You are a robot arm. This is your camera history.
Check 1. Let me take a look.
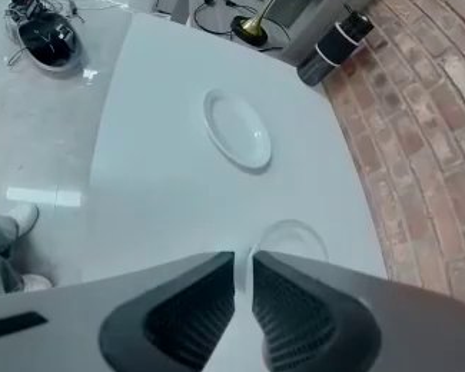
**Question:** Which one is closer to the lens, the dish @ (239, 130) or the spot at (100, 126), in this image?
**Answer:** The spot at (100, 126)

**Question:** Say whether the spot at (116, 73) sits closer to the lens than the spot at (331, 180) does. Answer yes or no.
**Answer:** Yes

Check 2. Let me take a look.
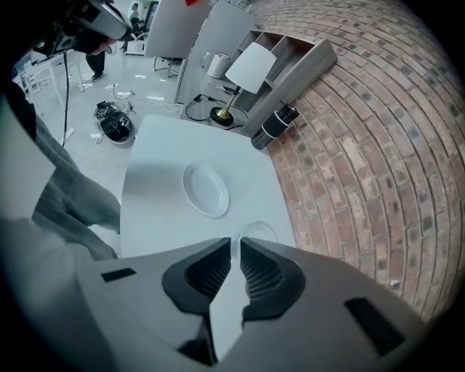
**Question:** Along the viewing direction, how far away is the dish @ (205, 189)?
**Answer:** 31.9 centimeters

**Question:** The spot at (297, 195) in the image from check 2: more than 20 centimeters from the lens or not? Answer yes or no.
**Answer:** Yes

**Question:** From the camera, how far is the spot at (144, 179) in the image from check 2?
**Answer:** 23.9 centimeters

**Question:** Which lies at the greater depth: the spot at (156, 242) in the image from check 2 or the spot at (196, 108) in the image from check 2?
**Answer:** The spot at (196, 108) in the image from check 2

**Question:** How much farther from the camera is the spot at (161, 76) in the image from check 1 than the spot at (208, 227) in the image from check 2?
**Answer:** 6.9 centimeters

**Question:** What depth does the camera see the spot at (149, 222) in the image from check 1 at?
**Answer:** 26.8 centimeters

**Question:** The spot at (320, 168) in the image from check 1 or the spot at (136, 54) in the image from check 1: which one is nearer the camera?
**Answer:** The spot at (136, 54) in the image from check 1

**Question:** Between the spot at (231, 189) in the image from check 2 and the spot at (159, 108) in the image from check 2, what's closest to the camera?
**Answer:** The spot at (231, 189) in the image from check 2

